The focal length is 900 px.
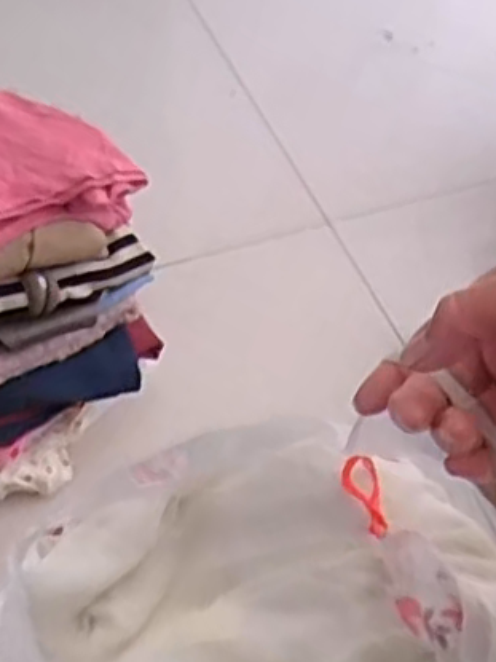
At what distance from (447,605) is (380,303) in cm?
49.6

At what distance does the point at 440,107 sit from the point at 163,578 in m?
0.884

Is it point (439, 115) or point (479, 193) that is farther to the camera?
point (439, 115)

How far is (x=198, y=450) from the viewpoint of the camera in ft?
1.670

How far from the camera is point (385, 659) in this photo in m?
0.464

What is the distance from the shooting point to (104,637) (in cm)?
49.0

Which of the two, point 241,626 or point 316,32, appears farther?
point 316,32

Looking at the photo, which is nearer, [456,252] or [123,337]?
[123,337]

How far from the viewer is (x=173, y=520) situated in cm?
51.5

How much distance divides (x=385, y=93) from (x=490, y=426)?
0.919 metres

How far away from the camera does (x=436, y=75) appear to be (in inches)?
46.56

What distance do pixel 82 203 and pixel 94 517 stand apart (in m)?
0.244

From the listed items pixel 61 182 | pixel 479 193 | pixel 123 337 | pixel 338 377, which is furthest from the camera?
pixel 479 193

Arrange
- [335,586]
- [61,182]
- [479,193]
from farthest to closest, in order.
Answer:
[479,193] → [61,182] → [335,586]

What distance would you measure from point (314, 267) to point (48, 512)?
1.176 feet

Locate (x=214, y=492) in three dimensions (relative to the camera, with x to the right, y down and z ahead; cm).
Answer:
(-1.9, 8.9, 50.8)

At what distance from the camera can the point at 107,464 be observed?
77.5cm

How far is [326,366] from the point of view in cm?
89.6

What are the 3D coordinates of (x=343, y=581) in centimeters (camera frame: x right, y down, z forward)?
(5.0, 13.0, 48.2)

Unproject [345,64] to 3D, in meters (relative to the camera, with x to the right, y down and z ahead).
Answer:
(0.132, -0.362, 1.199)

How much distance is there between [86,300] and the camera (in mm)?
668

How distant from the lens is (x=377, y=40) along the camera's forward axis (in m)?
1.184

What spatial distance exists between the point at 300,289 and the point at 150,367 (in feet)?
0.610
